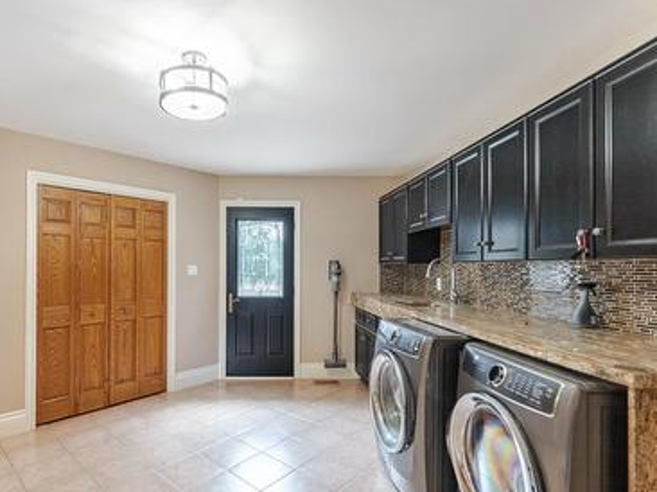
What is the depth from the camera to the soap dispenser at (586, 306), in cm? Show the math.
Edge pixels: (586, 280), (586, 327)
Physical size across the view: about 24.9 cm
Size in pixels = 327 - 280 = 47 px
Focal length: about 390 px
Depth = focal length * physical size / size in pixels = 390 * 24.9 / 47 = 206.6 cm
